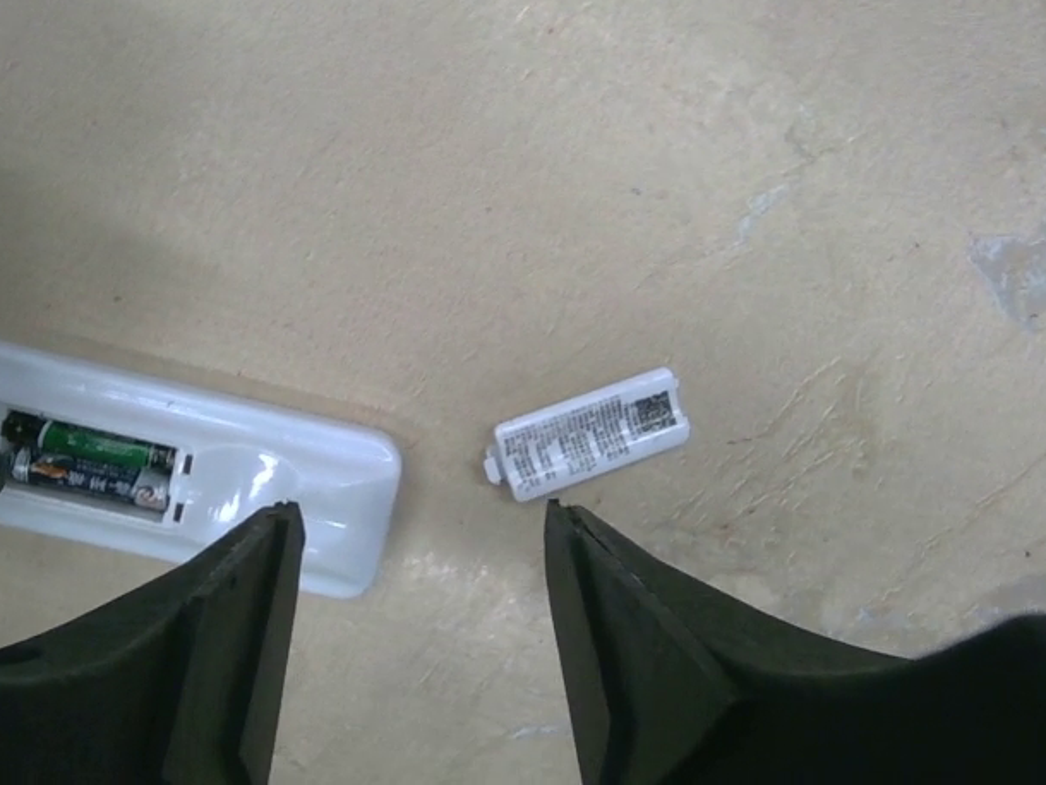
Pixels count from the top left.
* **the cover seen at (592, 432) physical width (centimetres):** 2.4
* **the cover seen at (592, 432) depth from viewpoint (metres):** 0.216
